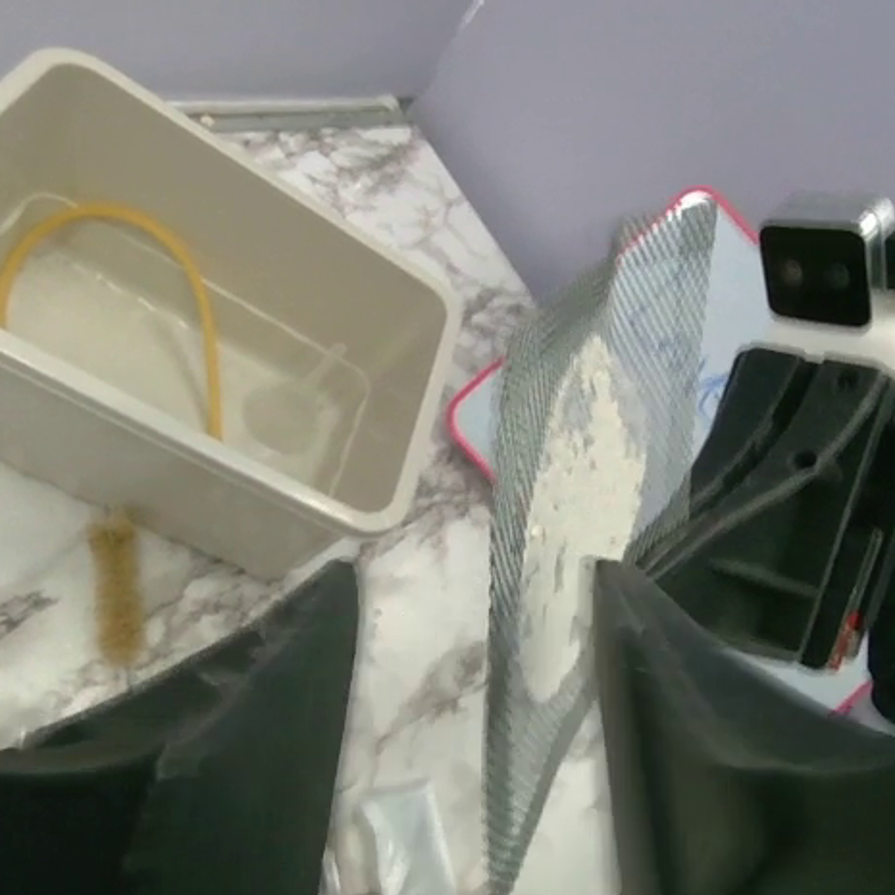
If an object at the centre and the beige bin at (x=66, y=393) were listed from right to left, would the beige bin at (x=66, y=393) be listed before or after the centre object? after
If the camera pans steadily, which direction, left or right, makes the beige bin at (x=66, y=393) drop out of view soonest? right
